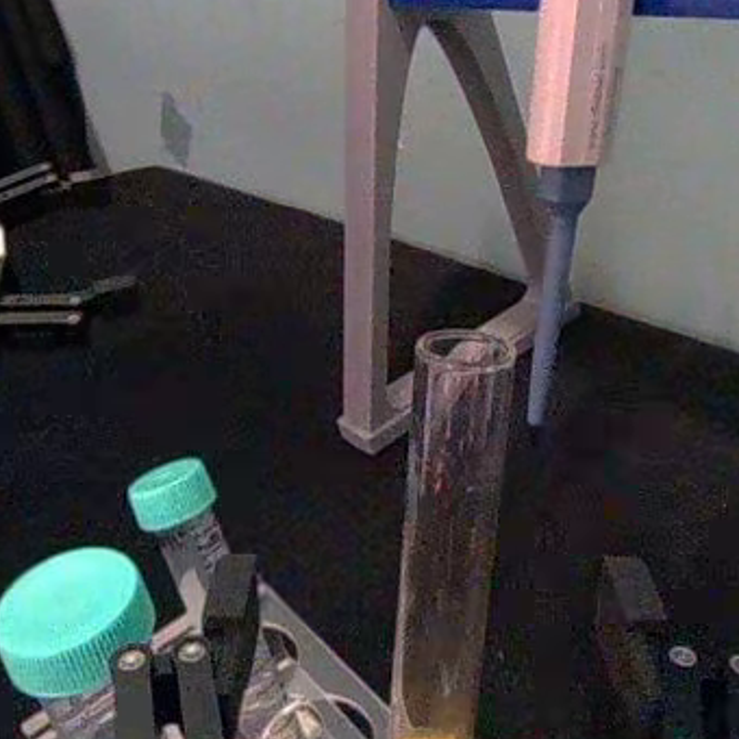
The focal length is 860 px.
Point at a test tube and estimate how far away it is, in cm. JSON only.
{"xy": [451, 553], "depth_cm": 16.7}
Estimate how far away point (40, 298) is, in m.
0.368
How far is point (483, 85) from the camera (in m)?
0.413
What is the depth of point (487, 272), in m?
0.576
